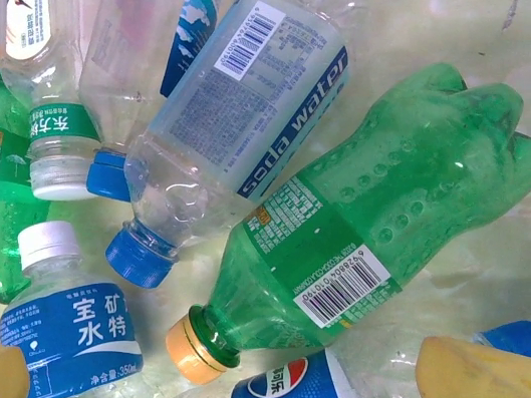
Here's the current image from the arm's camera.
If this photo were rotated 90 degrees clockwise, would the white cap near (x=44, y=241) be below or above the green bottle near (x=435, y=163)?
above
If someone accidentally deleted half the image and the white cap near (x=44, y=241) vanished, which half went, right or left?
left
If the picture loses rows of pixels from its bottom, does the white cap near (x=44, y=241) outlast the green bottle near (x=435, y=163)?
no
